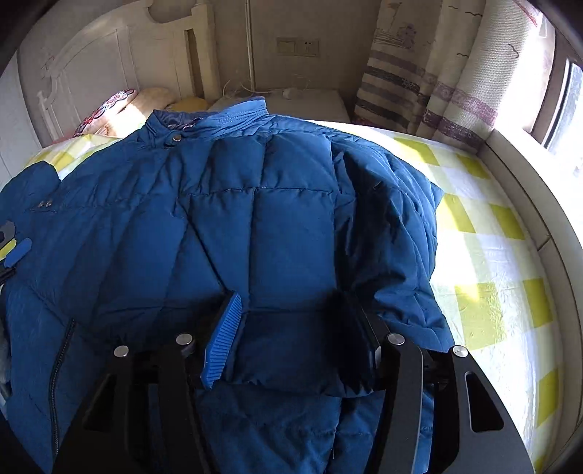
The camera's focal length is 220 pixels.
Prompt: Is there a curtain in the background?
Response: Yes, there is.

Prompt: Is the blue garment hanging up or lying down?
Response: It is lying down on the bed, partly folded over itself.

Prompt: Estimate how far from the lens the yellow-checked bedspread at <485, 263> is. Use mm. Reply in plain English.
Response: It's roughly 151 millimetres from the lens.

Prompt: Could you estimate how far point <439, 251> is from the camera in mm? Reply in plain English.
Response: It's about 159 millimetres away.

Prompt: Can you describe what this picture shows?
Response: A dark blue quilted garment with metal snaps lies on a bed with a yellow, green and white checked cover, with a curtain and wall behind it.

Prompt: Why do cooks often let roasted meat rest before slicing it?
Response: Resting helps the meat hold on to its juices when it is cut.

